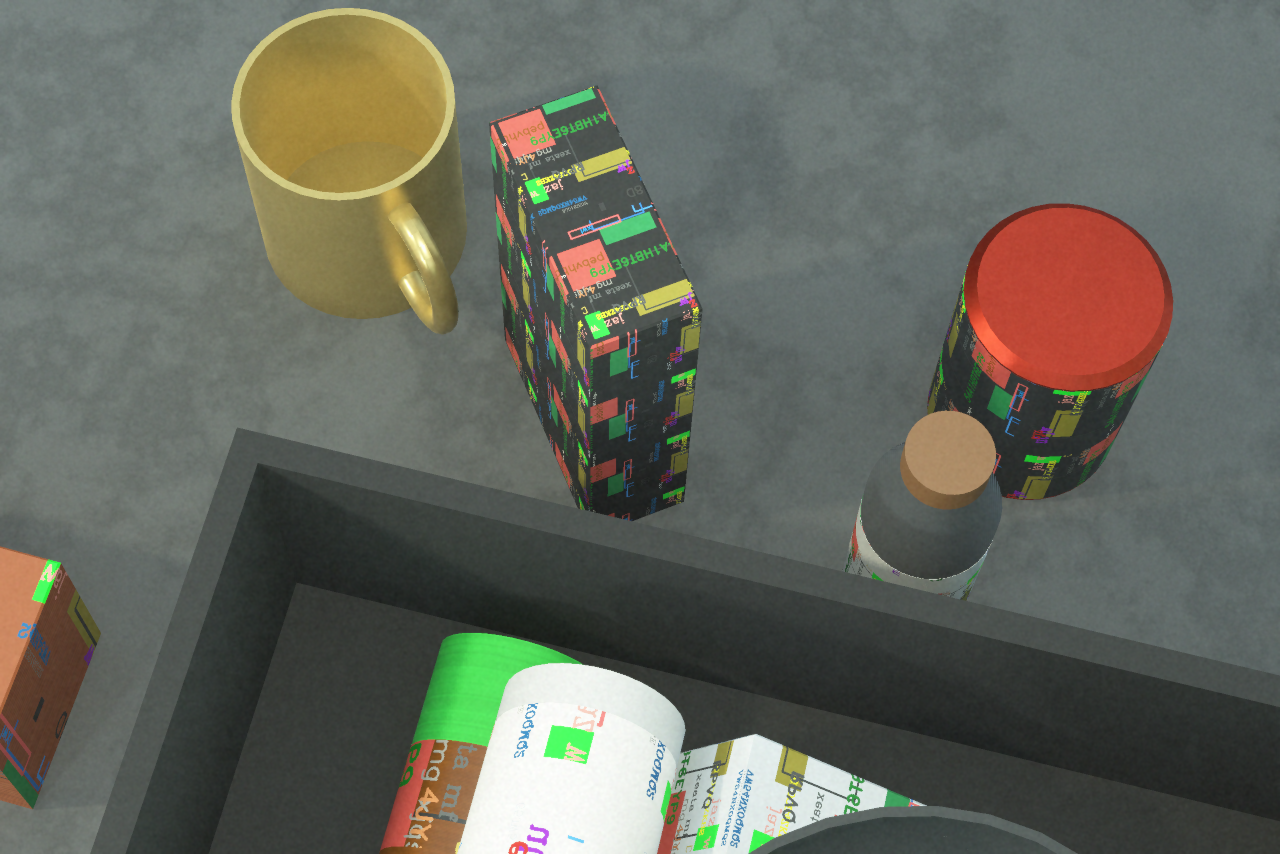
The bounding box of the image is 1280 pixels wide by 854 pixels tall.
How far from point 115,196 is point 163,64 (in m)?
0.064

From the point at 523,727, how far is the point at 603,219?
0.167 meters

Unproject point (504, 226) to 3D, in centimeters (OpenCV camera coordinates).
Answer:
(-4.8, -7.1, 85.6)

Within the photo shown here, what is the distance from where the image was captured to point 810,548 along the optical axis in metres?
0.929

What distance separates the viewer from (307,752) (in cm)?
89.0

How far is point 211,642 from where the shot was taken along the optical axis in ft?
2.634

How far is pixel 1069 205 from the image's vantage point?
0.868 metres

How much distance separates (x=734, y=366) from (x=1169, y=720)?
9.23 inches

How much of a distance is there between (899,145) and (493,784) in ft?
1.173

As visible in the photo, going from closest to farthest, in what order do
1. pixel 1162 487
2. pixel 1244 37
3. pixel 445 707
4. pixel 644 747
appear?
pixel 644 747 → pixel 445 707 → pixel 1162 487 → pixel 1244 37

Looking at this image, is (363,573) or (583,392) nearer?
(583,392)

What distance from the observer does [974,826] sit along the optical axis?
70.2 centimetres

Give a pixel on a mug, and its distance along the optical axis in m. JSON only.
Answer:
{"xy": [355, 135], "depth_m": 0.987}

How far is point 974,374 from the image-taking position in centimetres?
86.9

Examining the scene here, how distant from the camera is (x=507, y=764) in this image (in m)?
0.776

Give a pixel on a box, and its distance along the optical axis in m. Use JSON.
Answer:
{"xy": [595, 306], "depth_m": 0.780}

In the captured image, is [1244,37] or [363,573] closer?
[363,573]

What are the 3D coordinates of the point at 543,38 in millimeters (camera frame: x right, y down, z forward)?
(-41, -163, 1018)

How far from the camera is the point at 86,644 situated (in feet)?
2.933
